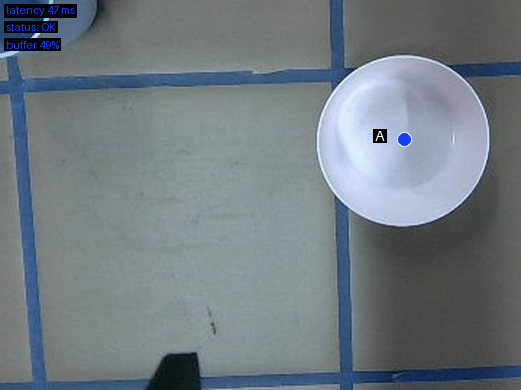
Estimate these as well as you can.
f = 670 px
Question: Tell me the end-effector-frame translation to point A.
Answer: 1.2 inches to the right / 0.4 inches up / 13.7 inches forward

